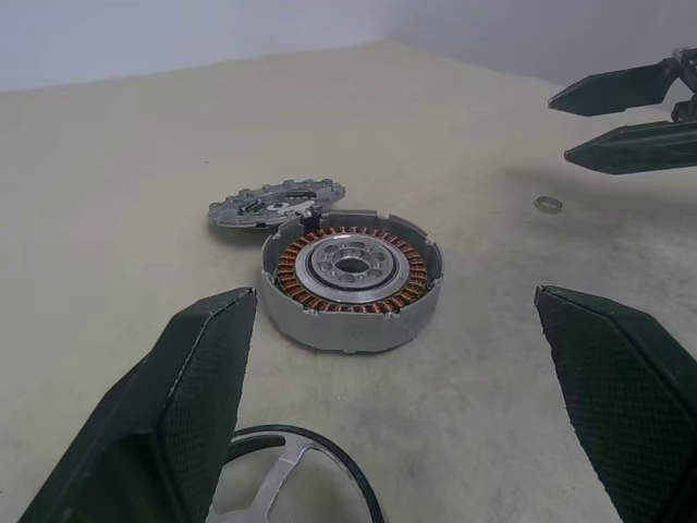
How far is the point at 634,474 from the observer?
0.220 ft

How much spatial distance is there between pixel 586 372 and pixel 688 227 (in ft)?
1.02

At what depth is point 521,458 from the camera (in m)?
0.17

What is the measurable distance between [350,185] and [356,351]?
163 mm

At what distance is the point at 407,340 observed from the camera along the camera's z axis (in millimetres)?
208

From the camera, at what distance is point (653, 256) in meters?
0.28

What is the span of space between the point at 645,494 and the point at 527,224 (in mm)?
258

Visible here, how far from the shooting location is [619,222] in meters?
0.31

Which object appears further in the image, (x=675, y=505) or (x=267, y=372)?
(x=267, y=372)

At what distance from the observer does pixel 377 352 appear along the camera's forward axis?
0.20 m

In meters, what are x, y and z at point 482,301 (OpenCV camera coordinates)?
(0.074, 0.020, 0.236)

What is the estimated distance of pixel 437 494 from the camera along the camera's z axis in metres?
0.15

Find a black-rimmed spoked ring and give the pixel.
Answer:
[284,479]

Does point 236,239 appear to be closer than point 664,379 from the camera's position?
No

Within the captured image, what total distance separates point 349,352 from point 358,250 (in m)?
0.06

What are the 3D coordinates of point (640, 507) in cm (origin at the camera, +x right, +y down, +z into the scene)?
(4.6, 3.8, 6.6)

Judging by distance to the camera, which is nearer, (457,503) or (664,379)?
(664,379)

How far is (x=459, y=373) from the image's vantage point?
0.646 ft
